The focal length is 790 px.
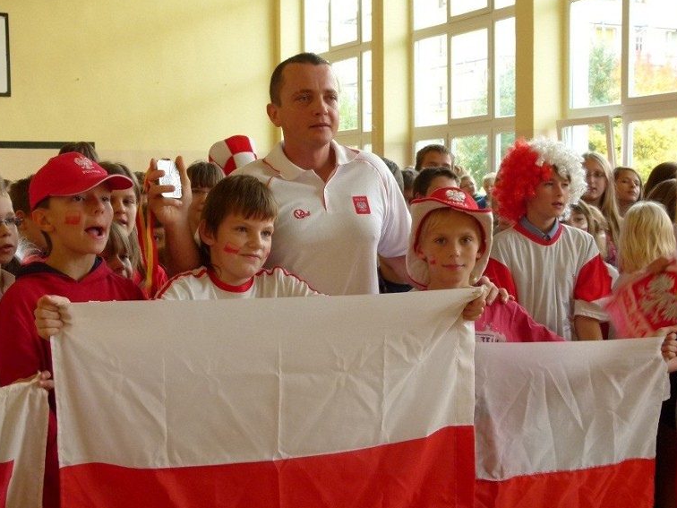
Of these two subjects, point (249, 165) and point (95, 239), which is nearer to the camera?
point (95, 239)

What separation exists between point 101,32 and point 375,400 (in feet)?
37.7

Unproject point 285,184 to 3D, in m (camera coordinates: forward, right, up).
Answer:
(2.45, -0.16, 0.22)

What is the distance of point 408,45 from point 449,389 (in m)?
9.72

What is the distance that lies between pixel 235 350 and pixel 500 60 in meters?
8.57

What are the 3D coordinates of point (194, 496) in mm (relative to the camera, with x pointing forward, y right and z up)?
(1971, -357, -602)

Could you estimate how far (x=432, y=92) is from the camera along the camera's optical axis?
1112cm

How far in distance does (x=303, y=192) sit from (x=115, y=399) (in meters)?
0.86

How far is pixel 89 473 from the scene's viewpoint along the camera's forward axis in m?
1.94

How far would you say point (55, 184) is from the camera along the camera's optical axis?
215 centimetres

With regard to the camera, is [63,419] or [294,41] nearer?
[63,419]

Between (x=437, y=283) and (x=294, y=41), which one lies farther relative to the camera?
(x=294, y=41)

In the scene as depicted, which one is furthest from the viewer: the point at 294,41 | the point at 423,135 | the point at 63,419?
the point at 294,41

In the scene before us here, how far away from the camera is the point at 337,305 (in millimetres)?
2064

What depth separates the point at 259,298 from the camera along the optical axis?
2035 millimetres

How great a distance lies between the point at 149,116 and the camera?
41.4 ft

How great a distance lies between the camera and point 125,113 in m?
12.5

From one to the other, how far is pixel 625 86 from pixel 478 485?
22.9 ft

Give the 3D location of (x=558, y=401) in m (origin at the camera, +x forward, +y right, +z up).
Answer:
(2.28, 0.64, -0.43)

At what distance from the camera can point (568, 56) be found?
8.76 metres

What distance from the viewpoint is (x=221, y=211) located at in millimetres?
2219

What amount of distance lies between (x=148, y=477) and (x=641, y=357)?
4.67ft

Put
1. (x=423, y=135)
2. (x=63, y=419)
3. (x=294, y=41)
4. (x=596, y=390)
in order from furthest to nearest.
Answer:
(x=294, y=41)
(x=423, y=135)
(x=596, y=390)
(x=63, y=419)
